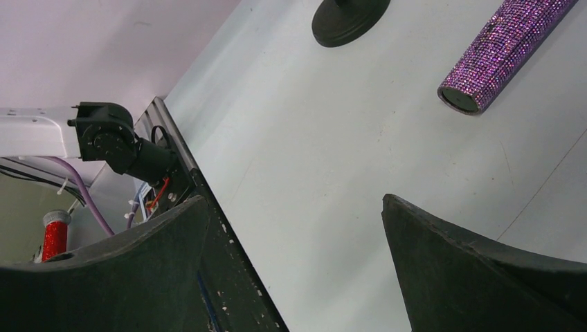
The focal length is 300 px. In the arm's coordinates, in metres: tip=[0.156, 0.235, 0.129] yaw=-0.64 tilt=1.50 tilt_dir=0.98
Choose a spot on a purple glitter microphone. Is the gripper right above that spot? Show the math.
Purple glitter microphone: pixel (525, 20)
Spot straight below the gripper: (389, 259)
Offset right in the picture ≈ 0.141 m
Offset up in the picture ≈ 0.132 m
Picture right, in the arm's axes = (cos(yaw), sin(yaw)) = (cos(-0.64), sin(-0.64)) = (0.802, -0.597)
Picture up, in the arm's axes = (-sin(yaw), cos(yaw)) = (0.597, 0.802)
Move = offset right × picture right + offset up × picture up = 0.141 × (0.802, -0.597) + 0.132 × (0.597, 0.802) = (0.192, 0.022) m
Goal = tip + move = (0.156, 0.235) + (0.192, 0.022) = (0.348, 0.257) m
Distance to move = √(0.192² + 0.022²) = 0.193 m
Lined up (within 0.02 m)? 0.193 ≥ 0.02, so no
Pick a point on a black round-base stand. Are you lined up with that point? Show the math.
Black round-base stand: pixel (345, 17)
Spot straight below the gripper: (389, 259)
Offset right in the picture ≈ 0.010 m (as if seen from straight overhead; perspective puts the point's pixel left of the landing spot)
Offset up in the picture ≈ 0.293 m
Picture right, in the arm's axes = (cos(yaw), sin(yaw)) = (cos(-0.64), sin(-0.64)) = (0.802, -0.597)
Picture up, in the arm's axes = (-sin(yaw), cos(yaw)) = (0.597, 0.802)
Move = offset right × picture right + offset up × picture up = 0.010 × (0.802, -0.597) + 0.293 × (0.597, 0.802) = (0.183, 0.229) m
Goal = tip + move = (0.156, 0.235) + (0.183, 0.229) = (0.339, 0.464) m
Distance to move = √(0.183² + 0.229²) = 0.293 m
Lined up (within 0.02 m)? 0.293 ≥ 0.02, so no
